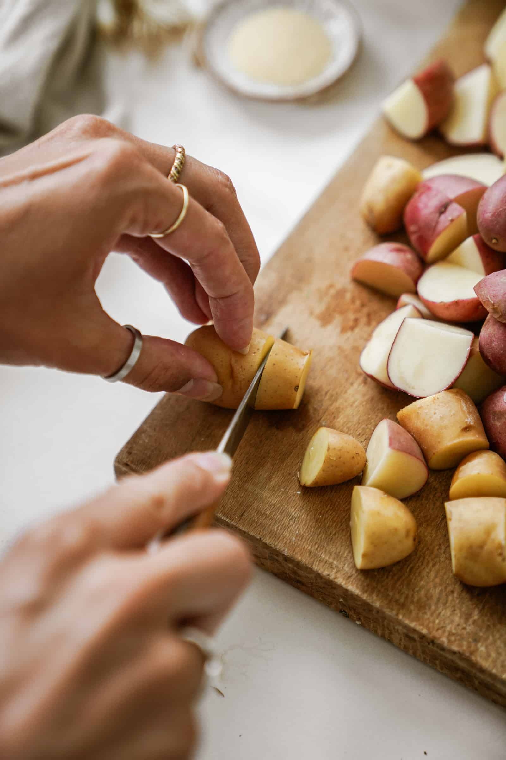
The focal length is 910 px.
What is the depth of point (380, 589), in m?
0.34
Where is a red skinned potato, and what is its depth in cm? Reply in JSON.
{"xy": [471, 108], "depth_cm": 47.0}
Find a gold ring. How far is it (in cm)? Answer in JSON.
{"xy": [179, 217], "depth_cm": 32.2}
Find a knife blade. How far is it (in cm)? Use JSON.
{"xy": [229, 445], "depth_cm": 33.7}
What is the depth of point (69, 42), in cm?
53.0
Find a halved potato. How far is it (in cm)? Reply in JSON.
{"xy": [380, 529], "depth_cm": 33.5}
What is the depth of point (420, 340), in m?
0.37
